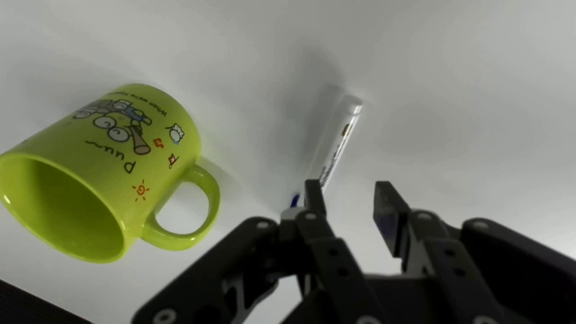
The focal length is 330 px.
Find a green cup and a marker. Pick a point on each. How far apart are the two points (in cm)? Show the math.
Green cup: pixel (113, 173), depth ≈ 18.4 cm
Marker: pixel (332, 146), depth ≈ 23.7 cm
Gap in the image plane ≈ 13.0 cm
Depth gap = 23.7 − 18.4 = 5.3 cm
Total distance = √(gap in the image plane² + depth gap²) = √(13.0² + 5.3²) = 14.0 cm
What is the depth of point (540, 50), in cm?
17.2
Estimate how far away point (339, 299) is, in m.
0.077
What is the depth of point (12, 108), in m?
0.297
